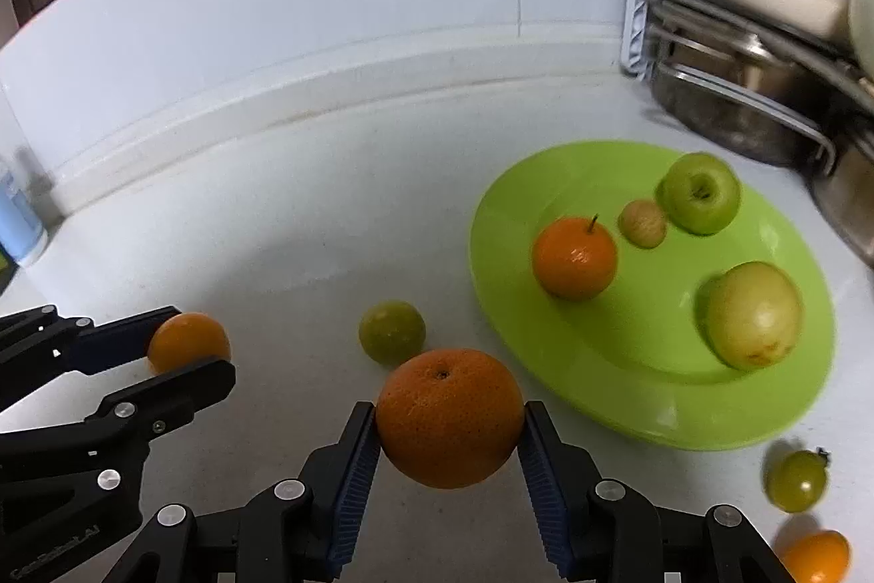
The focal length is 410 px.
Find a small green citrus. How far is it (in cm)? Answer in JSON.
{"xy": [391, 331], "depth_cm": 17.2}
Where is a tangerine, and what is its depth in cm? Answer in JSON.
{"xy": [575, 258], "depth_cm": 17.3}
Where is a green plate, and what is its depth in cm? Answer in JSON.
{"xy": [650, 410], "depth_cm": 14.5}
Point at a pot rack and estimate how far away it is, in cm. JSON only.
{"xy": [770, 109], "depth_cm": 21.9}
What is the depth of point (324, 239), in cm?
24.5
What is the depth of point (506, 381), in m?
0.106
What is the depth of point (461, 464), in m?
0.098
